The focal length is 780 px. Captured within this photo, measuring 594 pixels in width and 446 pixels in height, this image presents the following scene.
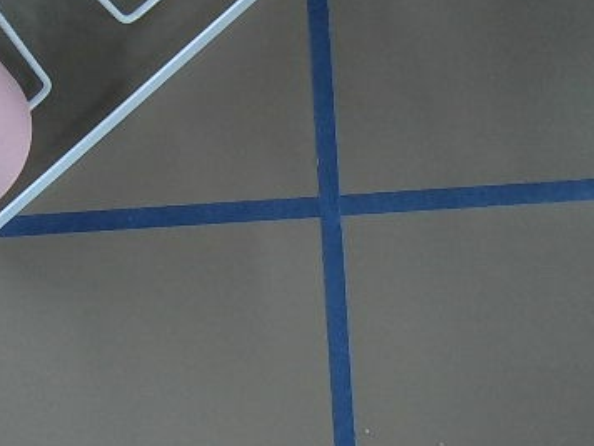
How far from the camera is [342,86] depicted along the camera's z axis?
0.375 meters

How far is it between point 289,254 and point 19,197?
5.13 inches

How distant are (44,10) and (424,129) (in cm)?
18.9

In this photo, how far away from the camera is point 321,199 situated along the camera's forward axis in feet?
1.213

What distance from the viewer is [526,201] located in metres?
0.372

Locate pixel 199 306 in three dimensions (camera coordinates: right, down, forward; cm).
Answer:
(-4.6, 3.9, 36.4)

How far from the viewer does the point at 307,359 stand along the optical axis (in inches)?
14.29

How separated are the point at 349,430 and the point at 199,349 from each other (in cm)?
8.0

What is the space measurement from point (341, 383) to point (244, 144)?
0.399 ft

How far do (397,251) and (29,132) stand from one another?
173mm

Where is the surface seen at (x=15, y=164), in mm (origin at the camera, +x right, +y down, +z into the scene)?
(-109, -23, 299)

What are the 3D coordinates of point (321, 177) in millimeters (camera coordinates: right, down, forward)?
(11, -21, 371)

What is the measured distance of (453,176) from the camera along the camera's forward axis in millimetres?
372

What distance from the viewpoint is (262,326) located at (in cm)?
36.4

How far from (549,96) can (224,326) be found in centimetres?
18.8

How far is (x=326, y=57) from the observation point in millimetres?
376

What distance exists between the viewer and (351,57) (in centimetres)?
37.6

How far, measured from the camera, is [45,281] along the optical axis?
0.363 metres
